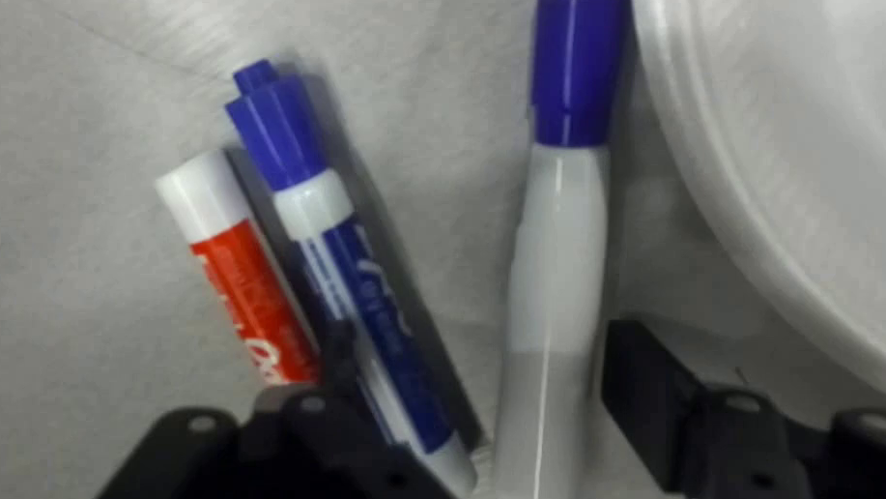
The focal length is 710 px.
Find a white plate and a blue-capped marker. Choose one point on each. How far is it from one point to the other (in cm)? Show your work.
White plate: pixel (798, 11), depth ≈ 13.7 cm
Blue-capped marker: pixel (584, 1), depth ≈ 13.2 cm
Offset in the image plane ≈ 4.3 cm
Depth offset = 13.7 − 13.2 = 0.5 cm
Total distance = √(offset in the image plane² + depth offset²) = √(4.3² + 0.5²) = 4.3 cm
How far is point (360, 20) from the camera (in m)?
0.16
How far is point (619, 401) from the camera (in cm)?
15.9
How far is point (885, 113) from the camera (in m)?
0.14
